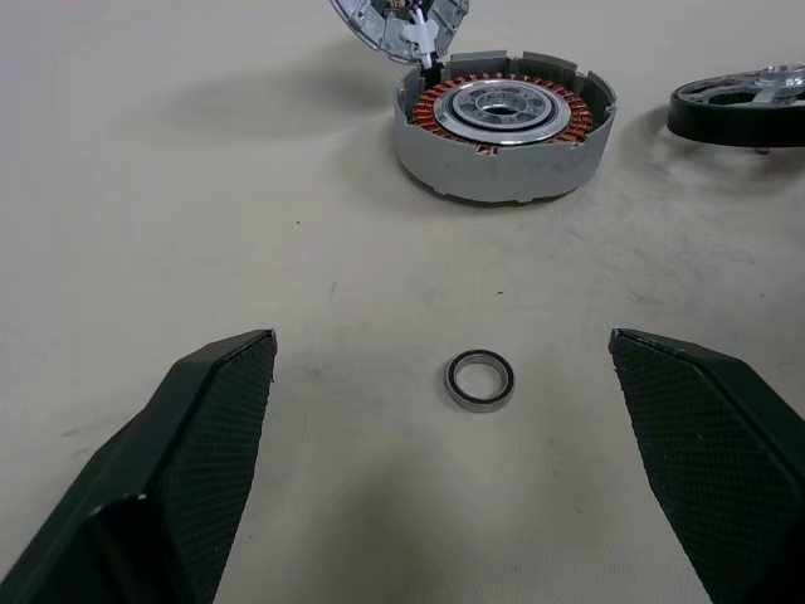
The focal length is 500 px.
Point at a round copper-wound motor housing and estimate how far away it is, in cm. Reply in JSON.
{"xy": [512, 128], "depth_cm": 20.0}
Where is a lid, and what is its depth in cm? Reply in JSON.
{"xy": [386, 24], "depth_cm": 21.7}
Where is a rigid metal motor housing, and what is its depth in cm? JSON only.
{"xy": [459, 169], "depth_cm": 19.1}
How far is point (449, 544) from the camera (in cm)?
11.7
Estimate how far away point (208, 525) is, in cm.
6.8
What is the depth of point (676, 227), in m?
0.191
